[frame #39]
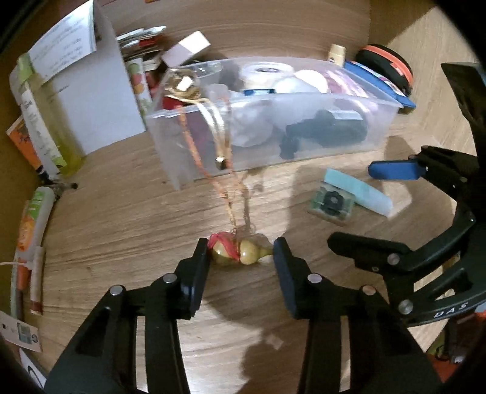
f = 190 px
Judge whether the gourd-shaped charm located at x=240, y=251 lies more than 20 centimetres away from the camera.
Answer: No
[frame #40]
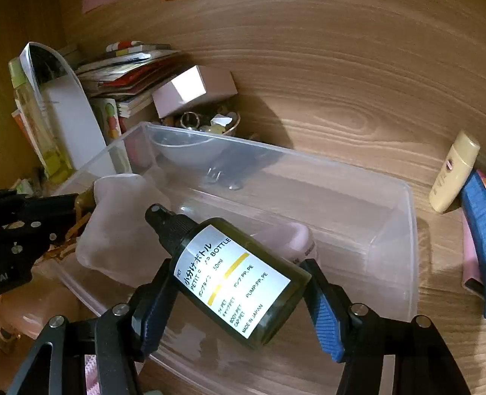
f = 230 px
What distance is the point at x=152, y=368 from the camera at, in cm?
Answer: I'd estimate 12.3 centimetres.
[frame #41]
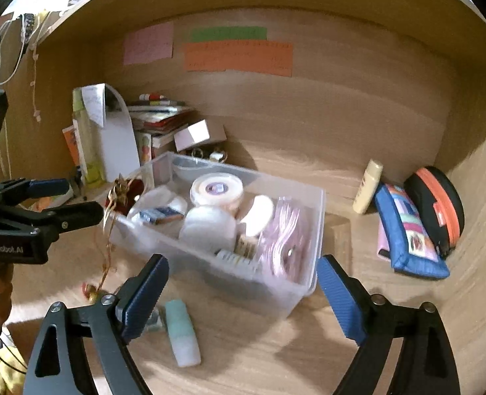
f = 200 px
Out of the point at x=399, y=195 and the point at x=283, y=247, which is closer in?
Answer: The point at x=283, y=247 is in front.
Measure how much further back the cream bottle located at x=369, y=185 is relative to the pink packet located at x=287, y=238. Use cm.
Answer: The cream bottle located at x=369, y=185 is farther by 11.0 centimetres.
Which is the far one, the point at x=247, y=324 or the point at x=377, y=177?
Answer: The point at x=377, y=177 is the more distant one.
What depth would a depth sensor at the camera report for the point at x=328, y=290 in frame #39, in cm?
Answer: 6.5 centimetres or so.
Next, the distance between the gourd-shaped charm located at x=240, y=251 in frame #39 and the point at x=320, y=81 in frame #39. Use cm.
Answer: About 22.3 centimetres.
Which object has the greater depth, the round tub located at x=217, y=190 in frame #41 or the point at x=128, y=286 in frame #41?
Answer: That's the round tub located at x=217, y=190 in frame #41.
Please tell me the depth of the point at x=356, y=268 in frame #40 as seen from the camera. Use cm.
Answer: About 17.6 centimetres from the camera.
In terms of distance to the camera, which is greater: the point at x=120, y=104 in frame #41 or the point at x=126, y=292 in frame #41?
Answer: The point at x=120, y=104 in frame #41 is more distant.
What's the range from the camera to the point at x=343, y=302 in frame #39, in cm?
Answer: 6.3 centimetres or so.
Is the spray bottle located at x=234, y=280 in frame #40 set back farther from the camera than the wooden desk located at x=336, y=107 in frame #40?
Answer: No
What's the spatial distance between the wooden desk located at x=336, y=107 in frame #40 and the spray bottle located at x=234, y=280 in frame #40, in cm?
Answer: About 23.7 centimetres.
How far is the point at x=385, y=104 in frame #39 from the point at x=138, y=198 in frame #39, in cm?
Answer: Approximately 26.5 centimetres.
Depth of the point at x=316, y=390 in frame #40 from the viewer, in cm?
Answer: I'd estimate 10.9 centimetres.
